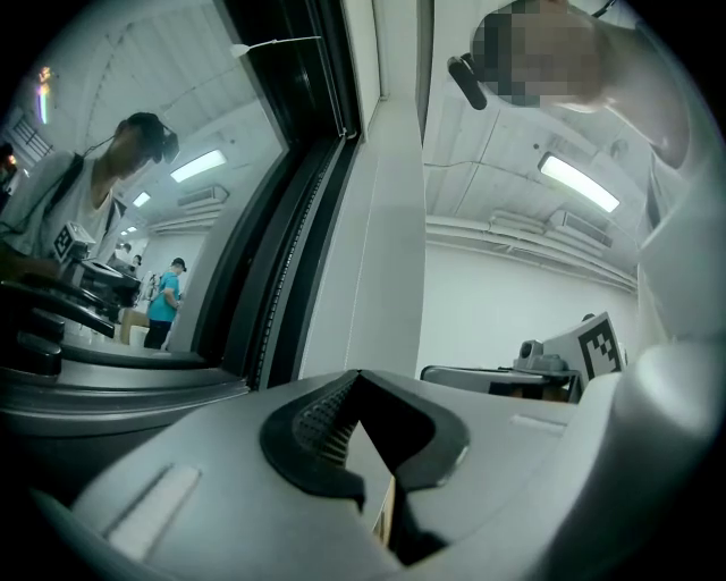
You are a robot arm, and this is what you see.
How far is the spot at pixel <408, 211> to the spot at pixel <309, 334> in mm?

379

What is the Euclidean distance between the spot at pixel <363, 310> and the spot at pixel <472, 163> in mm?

1963

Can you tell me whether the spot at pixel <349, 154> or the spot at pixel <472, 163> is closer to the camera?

spot at pixel <349, 154>

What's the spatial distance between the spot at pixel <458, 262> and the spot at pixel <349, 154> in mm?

2147

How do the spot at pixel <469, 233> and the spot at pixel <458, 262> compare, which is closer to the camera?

spot at pixel <469, 233>

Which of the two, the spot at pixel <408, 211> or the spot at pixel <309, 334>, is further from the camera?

spot at pixel <408, 211>

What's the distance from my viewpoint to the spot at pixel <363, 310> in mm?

343

